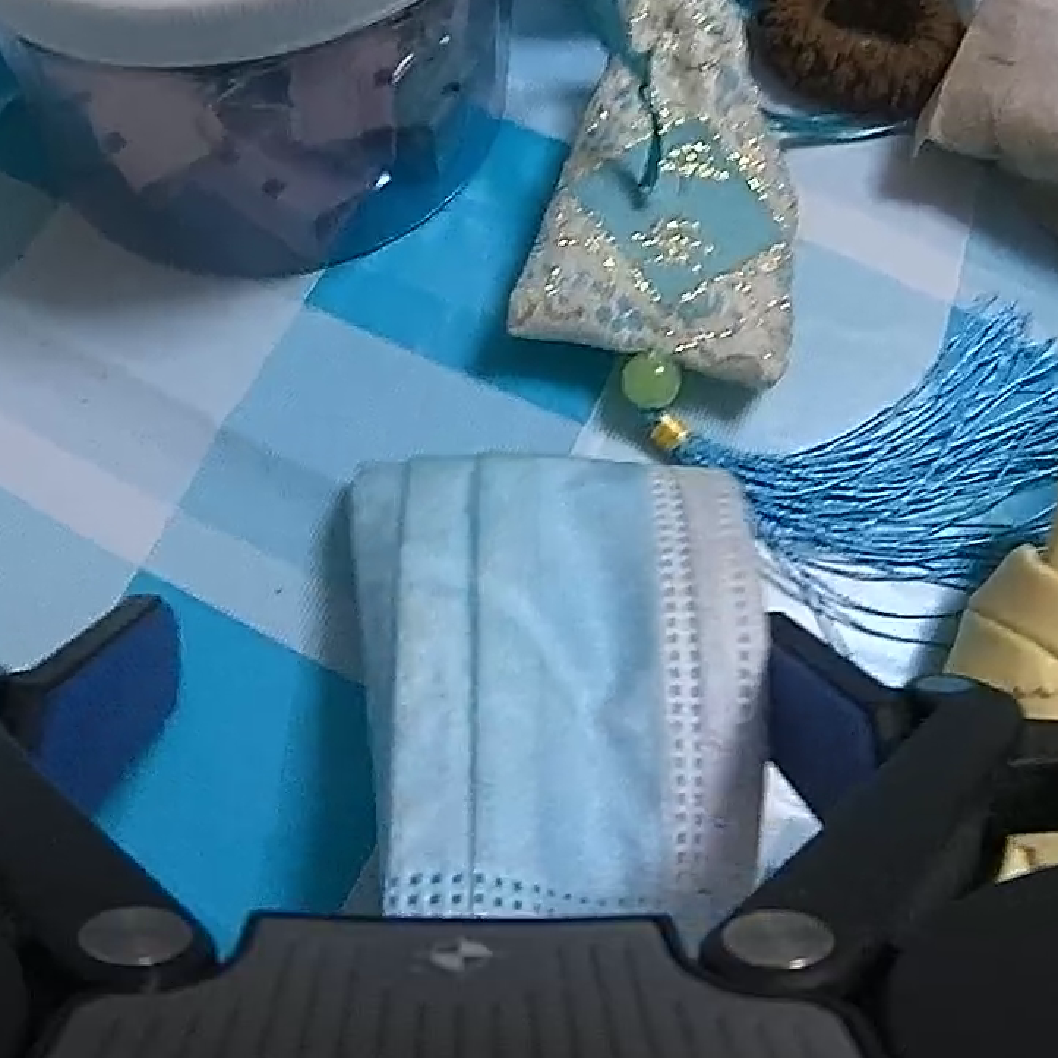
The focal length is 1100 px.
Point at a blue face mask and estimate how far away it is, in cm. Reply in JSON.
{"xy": [558, 622], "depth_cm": 13.7}
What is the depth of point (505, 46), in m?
0.21
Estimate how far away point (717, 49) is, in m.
0.19
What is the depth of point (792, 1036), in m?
0.05
